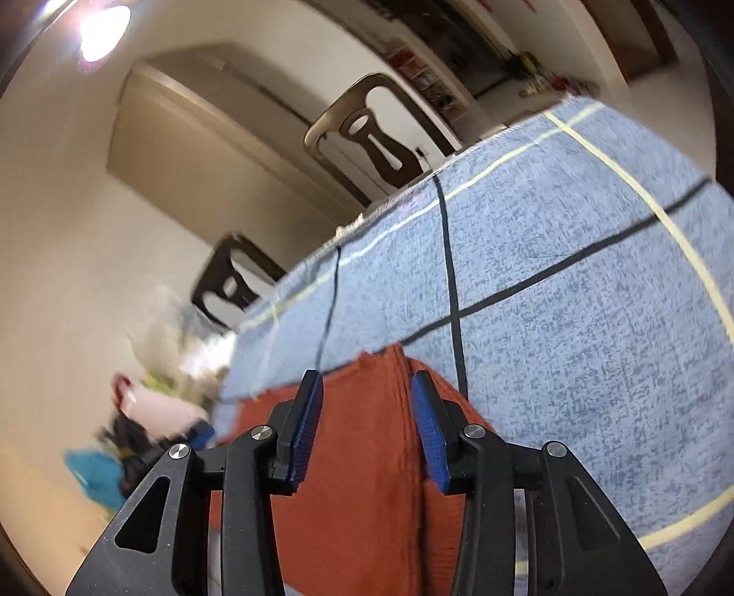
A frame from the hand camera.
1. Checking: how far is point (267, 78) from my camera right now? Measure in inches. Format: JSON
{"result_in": 45.4}
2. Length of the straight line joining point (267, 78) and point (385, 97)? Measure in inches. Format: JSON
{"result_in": 27.5}
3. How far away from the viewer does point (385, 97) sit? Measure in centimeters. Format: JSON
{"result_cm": 127.2}
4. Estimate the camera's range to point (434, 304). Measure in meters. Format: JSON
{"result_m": 0.213}
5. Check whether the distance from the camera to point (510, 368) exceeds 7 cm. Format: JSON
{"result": true}
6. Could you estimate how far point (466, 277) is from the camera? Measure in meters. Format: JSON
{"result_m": 0.200}
